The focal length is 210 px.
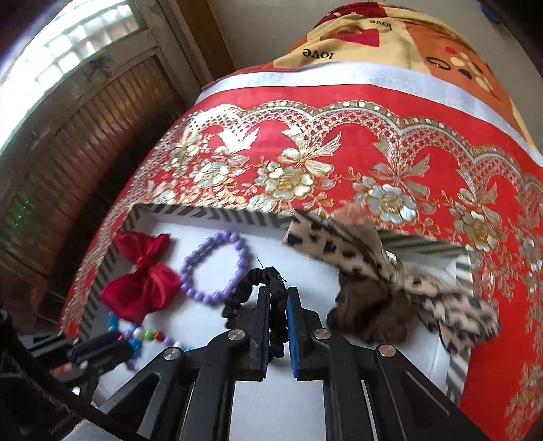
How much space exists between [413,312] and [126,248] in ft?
0.840

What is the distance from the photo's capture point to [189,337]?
0.500ft

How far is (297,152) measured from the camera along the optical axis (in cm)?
23.0

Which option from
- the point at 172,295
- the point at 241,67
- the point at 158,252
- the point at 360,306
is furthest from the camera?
the point at 241,67

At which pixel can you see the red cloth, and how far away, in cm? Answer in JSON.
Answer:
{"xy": [339, 152], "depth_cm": 21.0}

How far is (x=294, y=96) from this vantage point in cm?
24.3

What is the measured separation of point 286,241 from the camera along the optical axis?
11.9cm

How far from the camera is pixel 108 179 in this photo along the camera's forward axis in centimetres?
36.9

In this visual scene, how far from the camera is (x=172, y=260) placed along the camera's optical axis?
195mm

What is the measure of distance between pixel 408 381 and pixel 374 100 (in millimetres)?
277

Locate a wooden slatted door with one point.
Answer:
(85, 135)

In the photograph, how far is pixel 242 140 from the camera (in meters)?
0.258

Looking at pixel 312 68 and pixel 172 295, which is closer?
pixel 172 295

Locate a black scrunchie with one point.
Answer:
[267, 281]

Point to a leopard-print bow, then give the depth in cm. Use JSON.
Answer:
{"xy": [390, 271], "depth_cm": 10.8}

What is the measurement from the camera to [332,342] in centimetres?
7.3

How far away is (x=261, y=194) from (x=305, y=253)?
114mm

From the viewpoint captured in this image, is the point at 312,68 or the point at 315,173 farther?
the point at 312,68

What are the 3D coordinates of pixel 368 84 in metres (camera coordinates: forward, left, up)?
(0.197, -0.124, 0.205)

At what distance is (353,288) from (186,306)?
137 millimetres

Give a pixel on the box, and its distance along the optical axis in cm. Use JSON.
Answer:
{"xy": [311, 300], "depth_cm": 14.7}

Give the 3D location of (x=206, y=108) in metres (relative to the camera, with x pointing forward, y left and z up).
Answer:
(0.302, 0.117, 0.233)
